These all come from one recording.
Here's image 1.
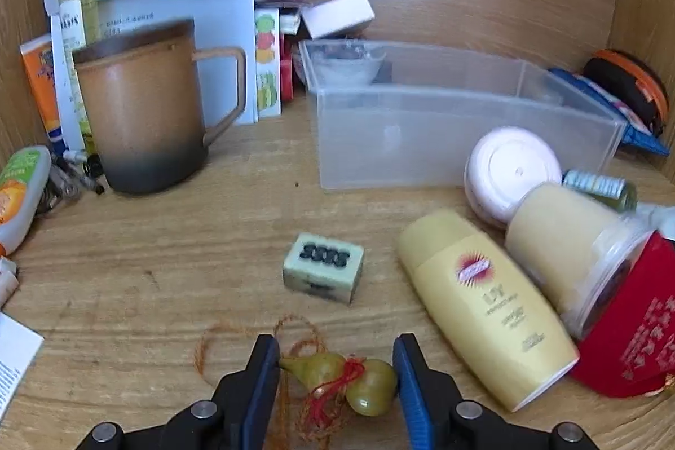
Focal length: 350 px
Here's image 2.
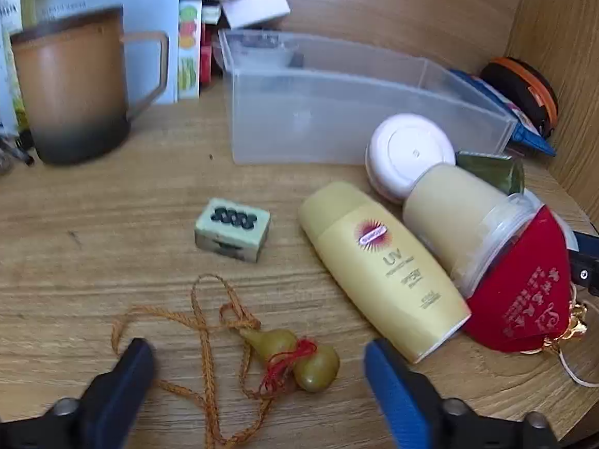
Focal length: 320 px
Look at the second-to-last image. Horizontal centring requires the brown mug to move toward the right.
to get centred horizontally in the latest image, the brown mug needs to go right.
